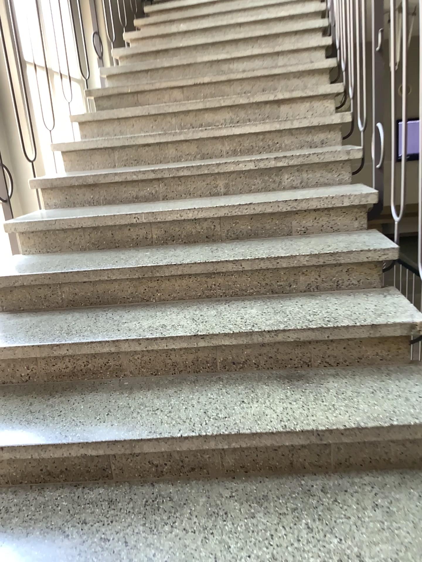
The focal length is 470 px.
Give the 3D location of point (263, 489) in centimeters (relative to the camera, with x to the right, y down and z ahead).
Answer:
(14, 57, 124)

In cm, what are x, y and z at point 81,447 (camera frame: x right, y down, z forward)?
(-35, 48, 129)

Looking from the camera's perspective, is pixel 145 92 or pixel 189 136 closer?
pixel 189 136

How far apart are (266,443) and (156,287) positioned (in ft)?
2.50

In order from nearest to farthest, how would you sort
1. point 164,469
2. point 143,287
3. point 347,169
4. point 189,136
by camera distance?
point 164,469 → point 143,287 → point 347,169 → point 189,136

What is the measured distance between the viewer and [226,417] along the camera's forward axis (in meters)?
1.30

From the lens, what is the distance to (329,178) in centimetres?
225

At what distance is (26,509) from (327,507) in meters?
0.79

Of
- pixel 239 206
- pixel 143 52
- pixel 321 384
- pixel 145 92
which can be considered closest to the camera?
pixel 321 384

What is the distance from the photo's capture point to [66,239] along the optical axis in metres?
2.12

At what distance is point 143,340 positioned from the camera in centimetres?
155

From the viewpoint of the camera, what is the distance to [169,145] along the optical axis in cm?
258

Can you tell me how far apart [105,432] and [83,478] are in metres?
0.16

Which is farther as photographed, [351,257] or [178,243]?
[178,243]

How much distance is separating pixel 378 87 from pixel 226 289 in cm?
99

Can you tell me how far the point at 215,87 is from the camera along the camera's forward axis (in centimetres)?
294

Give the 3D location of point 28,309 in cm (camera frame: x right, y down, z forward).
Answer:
(-72, 14, 185)

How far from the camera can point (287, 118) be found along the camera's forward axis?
256 centimetres

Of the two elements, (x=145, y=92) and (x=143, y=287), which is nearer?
(x=143, y=287)

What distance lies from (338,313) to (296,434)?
43cm

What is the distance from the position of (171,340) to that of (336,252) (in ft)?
2.22

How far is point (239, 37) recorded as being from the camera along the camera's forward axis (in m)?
3.44

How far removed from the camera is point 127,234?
2066mm
